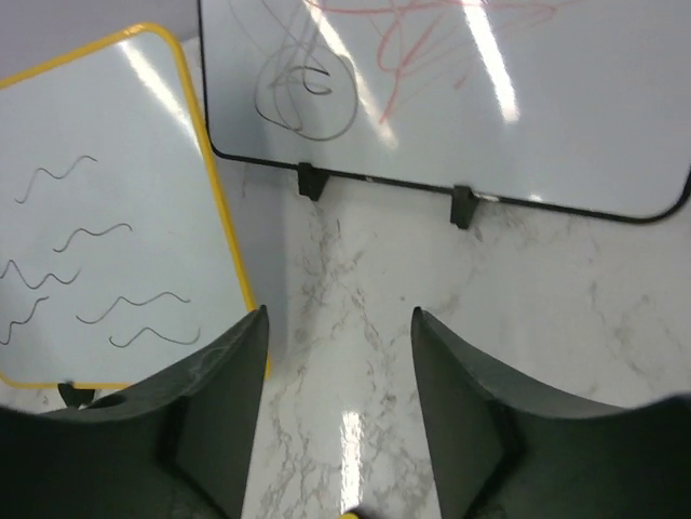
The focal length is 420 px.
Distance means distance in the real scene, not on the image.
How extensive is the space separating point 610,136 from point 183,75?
0.285m

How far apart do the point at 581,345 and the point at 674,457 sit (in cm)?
29.2

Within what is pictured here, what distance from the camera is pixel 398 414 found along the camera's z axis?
32.2cm

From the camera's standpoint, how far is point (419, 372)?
0.132m

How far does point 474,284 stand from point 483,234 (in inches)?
1.69

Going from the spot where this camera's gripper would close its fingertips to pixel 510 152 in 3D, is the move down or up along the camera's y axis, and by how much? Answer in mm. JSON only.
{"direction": "up", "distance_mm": 98}

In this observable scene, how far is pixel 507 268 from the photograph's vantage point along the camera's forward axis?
0.326 m

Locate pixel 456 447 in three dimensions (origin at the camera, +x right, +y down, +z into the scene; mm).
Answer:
(24, 40, 91)

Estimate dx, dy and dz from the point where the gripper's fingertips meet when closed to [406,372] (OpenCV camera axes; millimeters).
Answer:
(51, 67, 181)

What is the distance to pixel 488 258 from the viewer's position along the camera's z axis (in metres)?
0.334

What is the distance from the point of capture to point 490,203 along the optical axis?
347 millimetres

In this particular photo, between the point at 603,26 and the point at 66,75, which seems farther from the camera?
the point at 66,75

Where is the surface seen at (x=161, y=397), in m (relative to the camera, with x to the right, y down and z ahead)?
(-0.034, 0.025, 0.077)

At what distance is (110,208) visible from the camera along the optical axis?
33.4cm

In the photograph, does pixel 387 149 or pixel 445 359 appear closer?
pixel 445 359

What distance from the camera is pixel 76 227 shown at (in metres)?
0.352

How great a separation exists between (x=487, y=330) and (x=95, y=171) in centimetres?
32.6

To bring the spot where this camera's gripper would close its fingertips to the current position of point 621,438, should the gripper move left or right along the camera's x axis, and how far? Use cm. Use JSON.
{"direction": "right", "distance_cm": 3.0}

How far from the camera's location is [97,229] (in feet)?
1.132

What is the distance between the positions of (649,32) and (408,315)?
24.2 cm

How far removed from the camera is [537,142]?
0.959 ft

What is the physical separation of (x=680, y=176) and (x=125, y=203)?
386 millimetres

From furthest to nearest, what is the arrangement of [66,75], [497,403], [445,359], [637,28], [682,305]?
[66,75] → [682,305] → [637,28] → [445,359] → [497,403]

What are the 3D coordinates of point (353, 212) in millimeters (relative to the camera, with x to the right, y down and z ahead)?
(9, -45, 393)

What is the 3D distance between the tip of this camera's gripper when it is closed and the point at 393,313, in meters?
0.206

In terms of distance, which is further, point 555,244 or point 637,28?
point 555,244

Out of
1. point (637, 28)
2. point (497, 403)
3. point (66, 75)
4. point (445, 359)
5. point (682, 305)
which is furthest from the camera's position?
point (66, 75)
